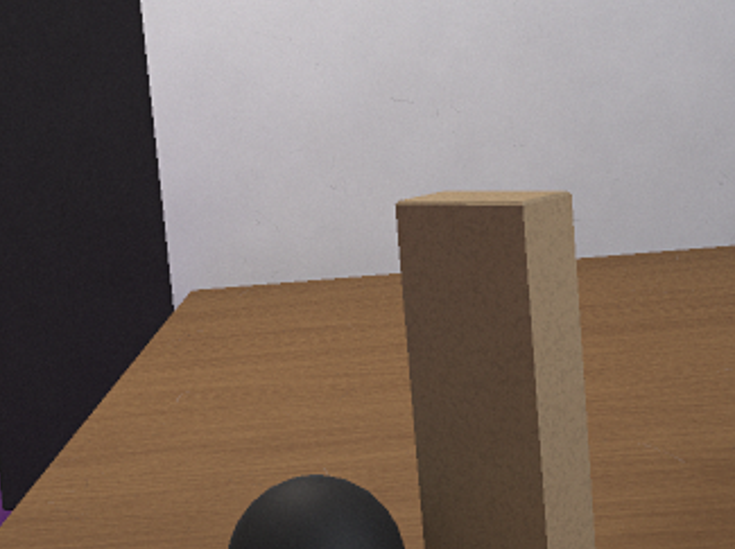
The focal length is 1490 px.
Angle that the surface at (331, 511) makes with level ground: 37°
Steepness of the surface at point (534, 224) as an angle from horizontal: 89°
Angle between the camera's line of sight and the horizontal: 9°
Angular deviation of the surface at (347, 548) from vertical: 26°
